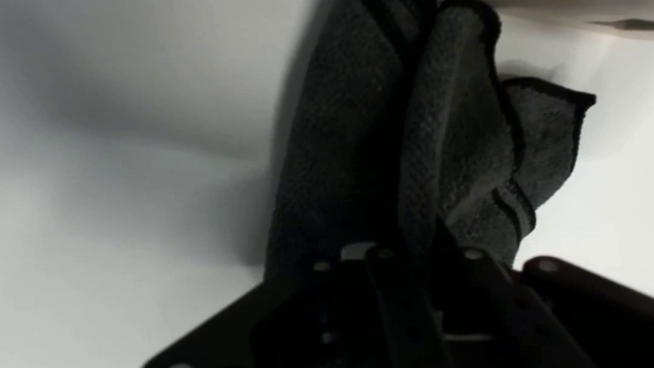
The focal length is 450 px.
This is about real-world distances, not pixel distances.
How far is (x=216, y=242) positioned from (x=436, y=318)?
0.351ft

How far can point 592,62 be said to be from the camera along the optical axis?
24.3cm

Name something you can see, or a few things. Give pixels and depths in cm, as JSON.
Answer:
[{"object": "towel", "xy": [347, 122], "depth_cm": 17.0}]

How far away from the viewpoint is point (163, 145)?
0.156 meters

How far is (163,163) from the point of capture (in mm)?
158

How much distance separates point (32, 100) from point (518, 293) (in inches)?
5.71

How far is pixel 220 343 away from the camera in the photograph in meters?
0.090

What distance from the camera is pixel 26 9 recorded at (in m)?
0.127

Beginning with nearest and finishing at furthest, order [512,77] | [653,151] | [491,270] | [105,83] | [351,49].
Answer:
1. [491,270]
2. [105,83]
3. [351,49]
4. [512,77]
5. [653,151]

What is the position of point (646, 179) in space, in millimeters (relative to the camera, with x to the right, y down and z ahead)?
(216, -3, 306)

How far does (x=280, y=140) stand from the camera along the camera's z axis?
0.175 meters

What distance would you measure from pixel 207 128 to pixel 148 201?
1.32 inches

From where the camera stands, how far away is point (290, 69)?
0.168 m

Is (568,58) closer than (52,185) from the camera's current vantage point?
No

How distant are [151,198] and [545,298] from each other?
12.9 cm

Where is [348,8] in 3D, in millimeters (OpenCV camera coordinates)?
(8, -64, 162)

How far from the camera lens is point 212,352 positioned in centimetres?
8.8

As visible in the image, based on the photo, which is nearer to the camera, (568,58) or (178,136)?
(178,136)
